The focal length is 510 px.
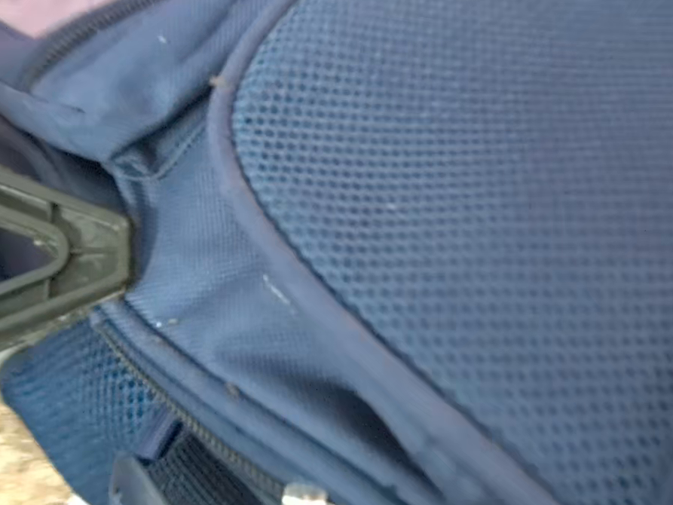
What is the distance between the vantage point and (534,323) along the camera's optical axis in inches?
2.97

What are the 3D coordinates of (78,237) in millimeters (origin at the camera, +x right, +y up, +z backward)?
(-57, 3, -111)

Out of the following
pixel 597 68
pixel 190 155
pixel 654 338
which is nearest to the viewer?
pixel 654 338

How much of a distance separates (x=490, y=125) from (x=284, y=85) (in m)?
0.037

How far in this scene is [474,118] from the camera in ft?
0.288

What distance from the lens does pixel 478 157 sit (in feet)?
0.279

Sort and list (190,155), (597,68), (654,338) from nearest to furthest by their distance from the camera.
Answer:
1. (654,338)
2. (597,68)
3. (190,155)

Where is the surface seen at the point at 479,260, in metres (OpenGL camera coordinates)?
(0.022, -0.001, -0.079)

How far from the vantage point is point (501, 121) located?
0.288 feet

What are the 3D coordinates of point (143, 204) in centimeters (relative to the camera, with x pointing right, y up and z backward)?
(-4.6, 1.1, -12.1)

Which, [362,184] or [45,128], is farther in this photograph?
[45,128]

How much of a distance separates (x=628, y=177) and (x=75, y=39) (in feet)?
0.468

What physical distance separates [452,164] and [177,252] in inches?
2.43

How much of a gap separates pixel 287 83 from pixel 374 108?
17 mm

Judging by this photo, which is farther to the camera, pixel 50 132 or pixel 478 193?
pixel 50 132

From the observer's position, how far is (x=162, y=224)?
0.116 metres

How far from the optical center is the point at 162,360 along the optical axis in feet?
0.343

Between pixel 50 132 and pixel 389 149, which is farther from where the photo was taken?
pixel 50 132

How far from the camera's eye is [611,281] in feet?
0.249

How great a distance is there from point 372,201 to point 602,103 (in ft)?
0.148

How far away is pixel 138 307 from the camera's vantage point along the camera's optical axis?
0.373 feet

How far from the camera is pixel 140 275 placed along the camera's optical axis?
0.380 feet

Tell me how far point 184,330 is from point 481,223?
0.062 metres
